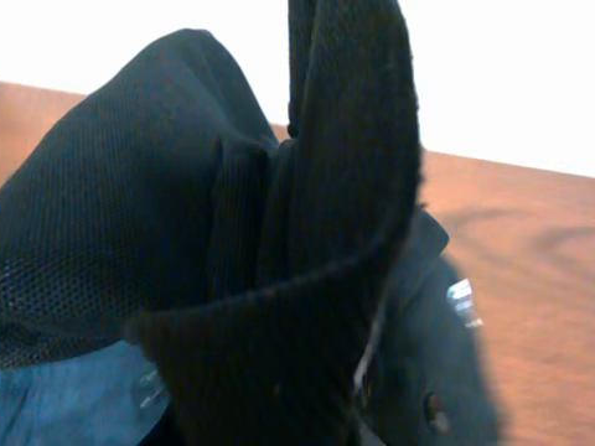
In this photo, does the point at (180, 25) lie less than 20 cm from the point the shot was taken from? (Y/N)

N

